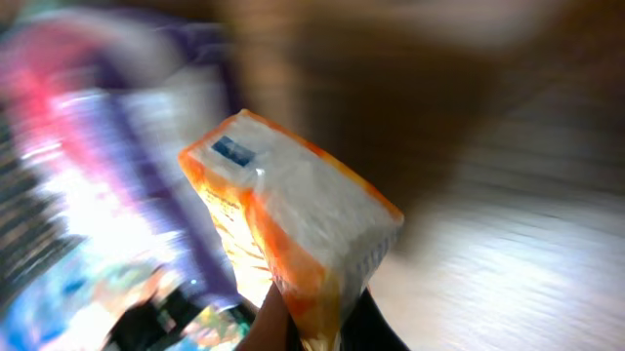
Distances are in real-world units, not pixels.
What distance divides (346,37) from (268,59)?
1.31 inches

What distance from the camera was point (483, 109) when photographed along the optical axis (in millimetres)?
62

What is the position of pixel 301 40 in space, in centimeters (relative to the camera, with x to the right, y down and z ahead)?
(-0.2, -3.6, 8.5)

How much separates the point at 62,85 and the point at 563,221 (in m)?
0.128

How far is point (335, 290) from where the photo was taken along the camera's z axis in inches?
2.56

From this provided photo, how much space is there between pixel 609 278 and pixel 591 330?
0.020m

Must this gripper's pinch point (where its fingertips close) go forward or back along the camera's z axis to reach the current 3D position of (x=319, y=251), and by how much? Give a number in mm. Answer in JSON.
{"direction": "back", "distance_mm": 27}

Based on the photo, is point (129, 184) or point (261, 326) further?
point (129, 184)

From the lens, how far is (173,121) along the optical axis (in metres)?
0.099

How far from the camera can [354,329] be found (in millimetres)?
62

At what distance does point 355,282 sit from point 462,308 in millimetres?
60

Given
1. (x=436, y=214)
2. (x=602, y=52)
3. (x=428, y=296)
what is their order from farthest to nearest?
1. (x=428, y=296)
2. (x=436, y=214)
3. (x=602, y=52)

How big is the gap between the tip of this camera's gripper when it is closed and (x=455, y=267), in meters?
0.045

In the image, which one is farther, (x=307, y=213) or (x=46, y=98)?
(x=46, y=98)

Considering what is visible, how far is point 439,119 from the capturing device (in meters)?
0.070

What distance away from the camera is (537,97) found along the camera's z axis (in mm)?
55

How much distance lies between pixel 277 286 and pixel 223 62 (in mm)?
77

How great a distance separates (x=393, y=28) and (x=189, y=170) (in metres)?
0.062

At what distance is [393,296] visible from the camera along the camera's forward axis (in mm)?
135

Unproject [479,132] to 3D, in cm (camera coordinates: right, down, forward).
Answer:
(3.5, -0.9, 6.5)

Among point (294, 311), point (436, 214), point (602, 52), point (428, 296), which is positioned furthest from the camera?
point (428, 296)

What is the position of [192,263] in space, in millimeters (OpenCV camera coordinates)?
(-50, 38, 135)

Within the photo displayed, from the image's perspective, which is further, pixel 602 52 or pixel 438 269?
pixel 438 269

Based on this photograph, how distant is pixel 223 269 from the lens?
142 millimetres

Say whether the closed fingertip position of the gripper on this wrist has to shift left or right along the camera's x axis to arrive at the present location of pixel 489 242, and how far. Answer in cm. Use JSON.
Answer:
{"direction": "right", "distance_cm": 4.7}

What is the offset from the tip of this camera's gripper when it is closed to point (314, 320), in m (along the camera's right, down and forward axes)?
(0.001, -0.004, -0.029)

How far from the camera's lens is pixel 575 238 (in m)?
0.064
